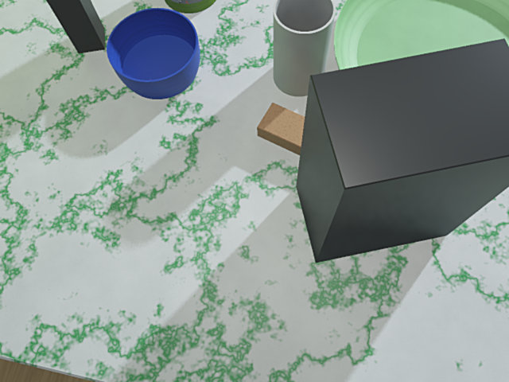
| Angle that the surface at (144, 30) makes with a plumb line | 10° |
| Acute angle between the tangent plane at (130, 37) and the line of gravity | 10° |
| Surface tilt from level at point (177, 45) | 0° |
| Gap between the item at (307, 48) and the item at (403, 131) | 0.098 meters |
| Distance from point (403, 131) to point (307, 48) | 0.179 meters |
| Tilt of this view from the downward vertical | 22° |
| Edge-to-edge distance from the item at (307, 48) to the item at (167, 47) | 0.076 meters |
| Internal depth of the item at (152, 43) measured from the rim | 0.034 meters |
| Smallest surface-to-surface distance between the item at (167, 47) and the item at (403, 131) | 0.156 meters |
